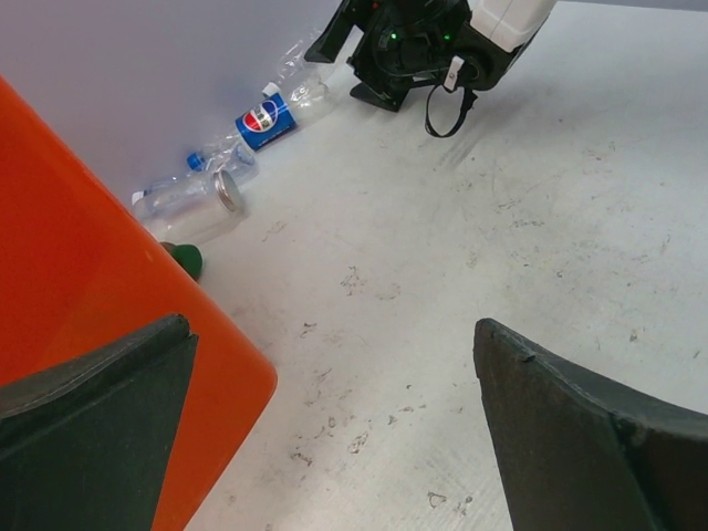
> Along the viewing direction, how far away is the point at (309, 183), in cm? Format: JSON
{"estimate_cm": 62.8}
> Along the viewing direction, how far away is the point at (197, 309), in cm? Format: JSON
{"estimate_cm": 35.5}
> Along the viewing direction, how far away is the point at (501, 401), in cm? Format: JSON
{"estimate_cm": 12.0}
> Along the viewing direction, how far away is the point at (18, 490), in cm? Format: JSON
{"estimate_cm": 7.1}
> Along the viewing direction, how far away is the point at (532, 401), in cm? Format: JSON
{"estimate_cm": 10.0}
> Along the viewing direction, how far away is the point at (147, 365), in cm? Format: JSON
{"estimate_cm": 11.4}
